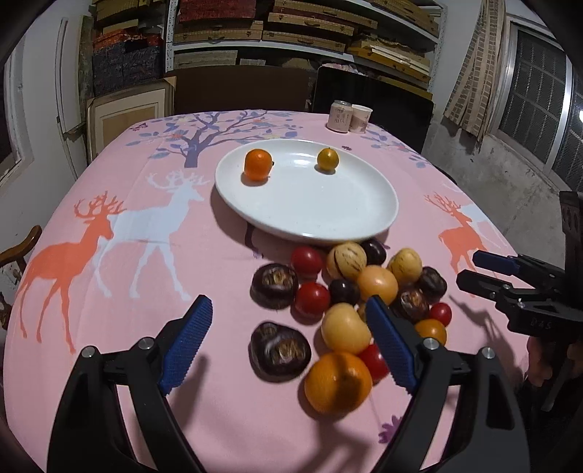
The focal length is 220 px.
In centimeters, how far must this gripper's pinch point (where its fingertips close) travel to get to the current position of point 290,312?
6.7

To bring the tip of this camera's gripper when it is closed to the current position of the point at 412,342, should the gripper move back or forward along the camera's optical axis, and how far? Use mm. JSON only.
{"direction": "back", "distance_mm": 59}

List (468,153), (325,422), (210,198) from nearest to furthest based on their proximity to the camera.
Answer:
(325,422), (210,198), (468,153)

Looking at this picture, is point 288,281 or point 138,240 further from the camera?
point 138,240

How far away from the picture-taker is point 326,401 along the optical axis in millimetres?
112

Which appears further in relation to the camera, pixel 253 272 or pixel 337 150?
pixel 337 150

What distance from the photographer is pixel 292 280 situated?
0.193 metres

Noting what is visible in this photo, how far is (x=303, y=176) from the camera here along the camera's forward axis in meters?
0.349

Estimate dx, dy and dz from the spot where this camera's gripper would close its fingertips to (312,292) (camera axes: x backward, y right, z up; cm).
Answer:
(-4.9, 2.0, -0.8)

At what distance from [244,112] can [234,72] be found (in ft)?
2.491

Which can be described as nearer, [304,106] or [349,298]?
[349,298]

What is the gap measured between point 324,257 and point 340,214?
8.2cm

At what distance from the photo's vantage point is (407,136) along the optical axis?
144.8 cm

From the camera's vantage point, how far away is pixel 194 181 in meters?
0.314

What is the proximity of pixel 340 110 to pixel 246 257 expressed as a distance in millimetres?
530

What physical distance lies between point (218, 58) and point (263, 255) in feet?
4.639

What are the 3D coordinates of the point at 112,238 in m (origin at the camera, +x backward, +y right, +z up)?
(-0.209, -0.212, 0.001)

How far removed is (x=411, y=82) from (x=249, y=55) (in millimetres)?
1211

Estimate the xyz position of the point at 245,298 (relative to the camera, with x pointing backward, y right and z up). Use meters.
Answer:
(-0.194, -0.038, -0.053)

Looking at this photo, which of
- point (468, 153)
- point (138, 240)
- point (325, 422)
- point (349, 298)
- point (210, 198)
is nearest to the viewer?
point (325, 422)

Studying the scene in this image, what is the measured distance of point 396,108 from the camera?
127.3cm

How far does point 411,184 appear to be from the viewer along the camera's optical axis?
1.361 feet

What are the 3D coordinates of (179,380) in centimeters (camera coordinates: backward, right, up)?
(-6.7, -4.2, -5.5)

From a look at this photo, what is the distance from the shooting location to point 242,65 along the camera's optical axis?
102.5cm

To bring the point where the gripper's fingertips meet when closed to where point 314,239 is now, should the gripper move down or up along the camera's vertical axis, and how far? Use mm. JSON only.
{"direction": "up", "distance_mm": 35}

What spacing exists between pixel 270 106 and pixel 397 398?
4.854ft

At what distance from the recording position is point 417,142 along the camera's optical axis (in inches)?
59.16
